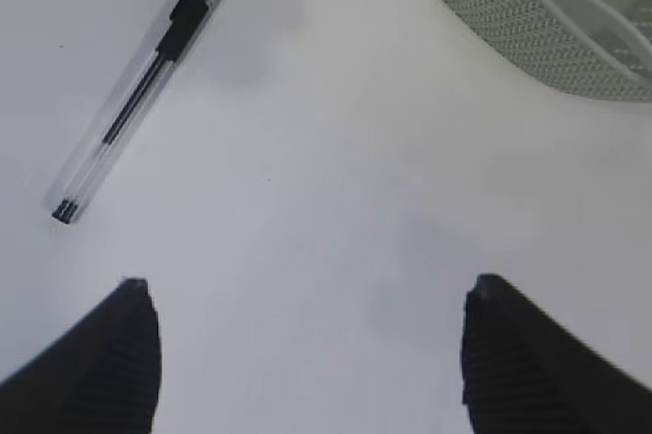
Next target the basket at column 551, row 13: what gripper-frame move gets the fingertips there? Give it in millimeters. Format: JSON Count left and down and forward as positive.
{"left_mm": -103, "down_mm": -17, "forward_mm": 167}
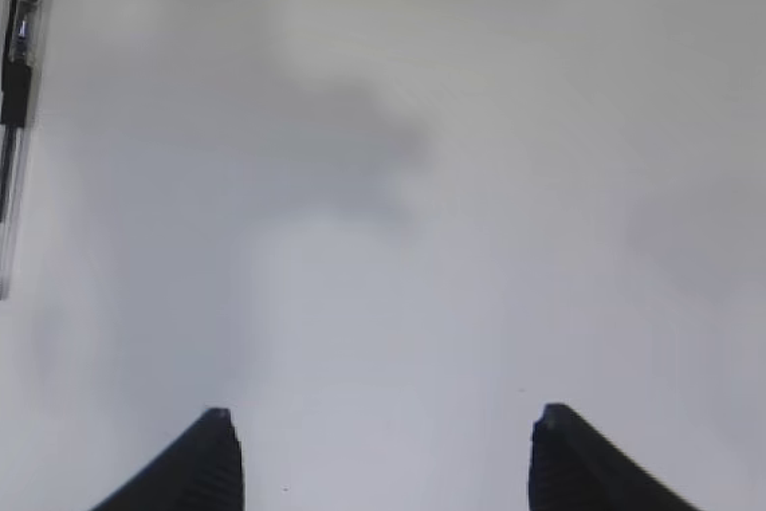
Next target the pen at column 10, row 138: what gripper-frame move gets the fingertips there? Give it in millimeters. Format: JSON Use signs: + is left and down and forward.
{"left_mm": 173, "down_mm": -7, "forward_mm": 220}
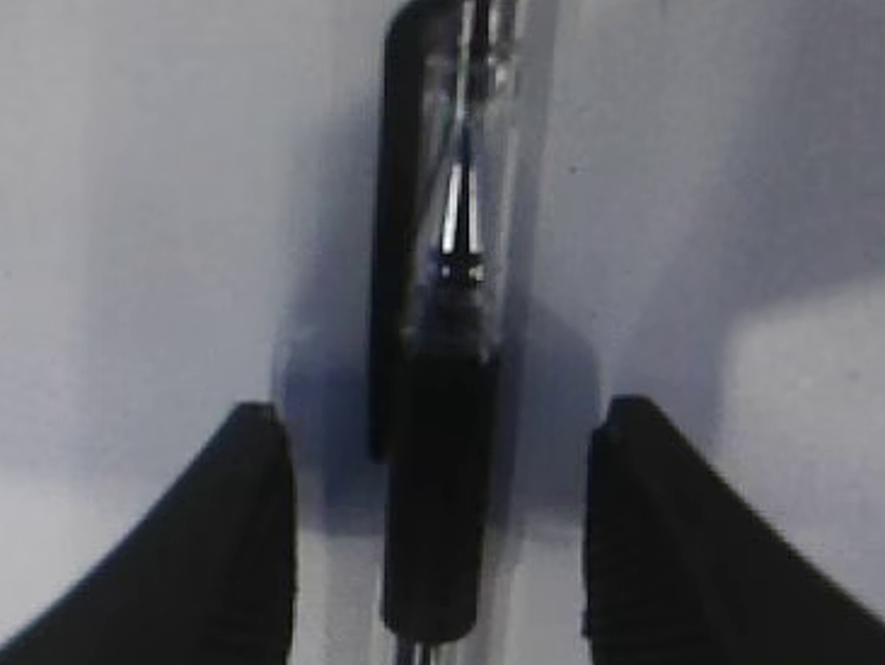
Next target the pen at column 450, row 354: what gripper-frame move gets the fingertips there? Give it in millimeters. Format: JSON Use signs: + is left and down and forward.
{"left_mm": -2, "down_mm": -10, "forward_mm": -1}
